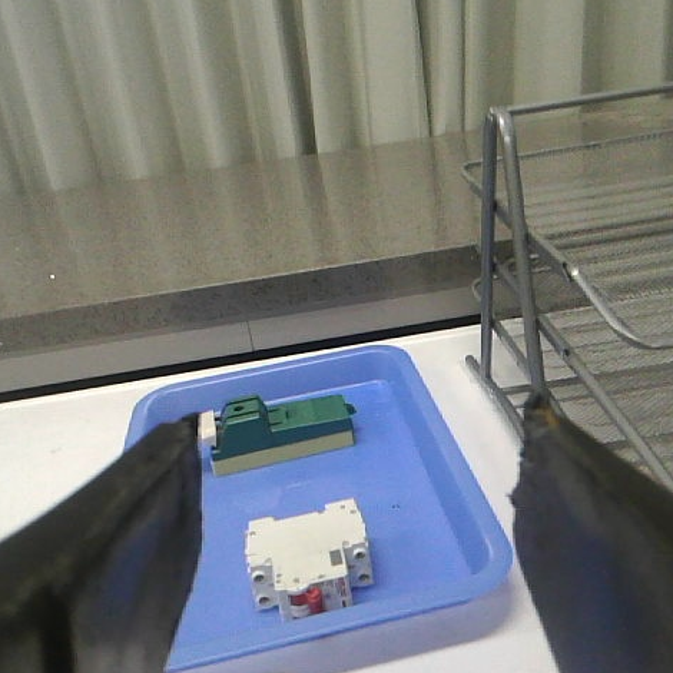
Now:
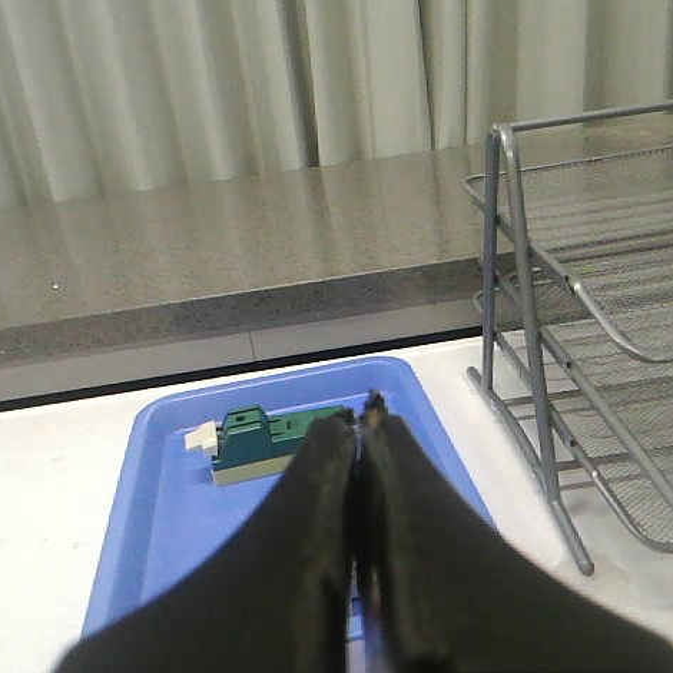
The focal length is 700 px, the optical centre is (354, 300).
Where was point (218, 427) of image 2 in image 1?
[216, 417]
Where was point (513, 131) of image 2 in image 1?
[510, 115]
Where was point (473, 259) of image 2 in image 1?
[471, 247]
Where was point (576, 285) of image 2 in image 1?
[574, 272]
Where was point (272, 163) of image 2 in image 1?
[270, 152]
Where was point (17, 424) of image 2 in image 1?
[17, 415]
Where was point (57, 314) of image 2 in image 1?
[55, 304]
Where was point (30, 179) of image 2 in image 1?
[27, 169]
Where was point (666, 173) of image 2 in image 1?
[665, 159]
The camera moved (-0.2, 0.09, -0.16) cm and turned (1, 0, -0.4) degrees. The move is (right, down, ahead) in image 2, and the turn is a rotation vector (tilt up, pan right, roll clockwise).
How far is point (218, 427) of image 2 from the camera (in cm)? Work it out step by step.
Same point in image 1: (216, 417)
Lens distortion: small
With the camera's turn undone = (216, 417) rotated by (-1, 0, 0.4) degrees = (215, 429)
Shift in x = 215 - 218 = -3 px, too small to triangulate
Depth ≈ 59.7 cm
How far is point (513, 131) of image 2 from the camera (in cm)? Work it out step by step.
Same point in image 1: (510, 115)
Lens distortion: small
With the camera's turn undone = (510, 115) rotated by (-1, 0, 0.4) degrees = (511, 129)
Shift in x = 511 - 513 = -2 px, too small to triangulate
Depth ≈ 47.7 cm
